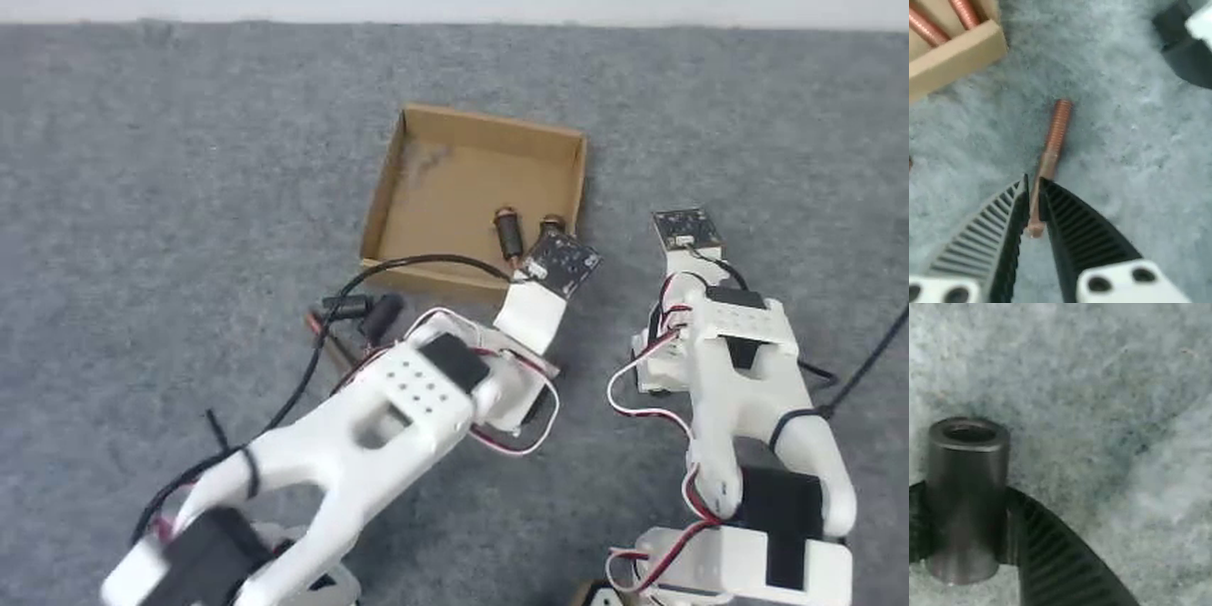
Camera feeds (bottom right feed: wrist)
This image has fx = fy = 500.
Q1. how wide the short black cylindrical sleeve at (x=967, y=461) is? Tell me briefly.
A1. About 1.7 cm.

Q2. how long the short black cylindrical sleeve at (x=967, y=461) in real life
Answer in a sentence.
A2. It's about 3.8 cm long.

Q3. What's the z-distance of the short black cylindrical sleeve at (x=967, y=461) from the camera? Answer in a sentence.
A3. Its depth is about 10.2 cm.

